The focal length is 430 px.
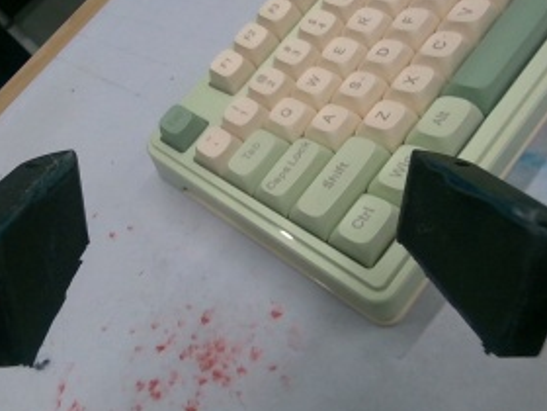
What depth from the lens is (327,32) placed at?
0.649ft

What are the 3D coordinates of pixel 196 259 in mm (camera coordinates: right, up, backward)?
(-37, -26, -200)

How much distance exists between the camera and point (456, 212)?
0.291ft

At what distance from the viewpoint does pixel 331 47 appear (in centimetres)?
19.3

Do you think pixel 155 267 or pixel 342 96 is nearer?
pixel 342 96

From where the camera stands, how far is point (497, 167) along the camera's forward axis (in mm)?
157

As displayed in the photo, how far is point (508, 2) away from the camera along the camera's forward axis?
18.0cm

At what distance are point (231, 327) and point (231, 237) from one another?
0.043 m

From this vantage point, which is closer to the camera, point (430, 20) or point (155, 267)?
point (430, 20)

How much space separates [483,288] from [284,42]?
0.165 m

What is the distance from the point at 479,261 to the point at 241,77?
0.496ft

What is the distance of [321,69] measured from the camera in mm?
189

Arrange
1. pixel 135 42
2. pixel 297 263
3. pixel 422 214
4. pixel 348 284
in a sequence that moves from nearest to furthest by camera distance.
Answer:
pixel 422 214
pixel 348 284
pixel 297 263
pixel 135 42

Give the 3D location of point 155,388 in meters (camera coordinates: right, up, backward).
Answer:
(-0.050, -0.077, -0.173)

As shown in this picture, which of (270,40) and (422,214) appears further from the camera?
(270,40)

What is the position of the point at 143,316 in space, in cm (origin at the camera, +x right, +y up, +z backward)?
(-6.1, -5.2, -19.3)

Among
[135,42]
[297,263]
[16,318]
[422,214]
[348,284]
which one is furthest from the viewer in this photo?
[135,42]

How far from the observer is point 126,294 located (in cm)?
20.4

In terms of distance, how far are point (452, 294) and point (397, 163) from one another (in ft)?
0.239

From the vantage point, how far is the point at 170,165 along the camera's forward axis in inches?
7.86

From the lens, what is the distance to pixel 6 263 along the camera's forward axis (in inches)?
2.56

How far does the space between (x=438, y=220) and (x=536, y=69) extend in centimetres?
10.5
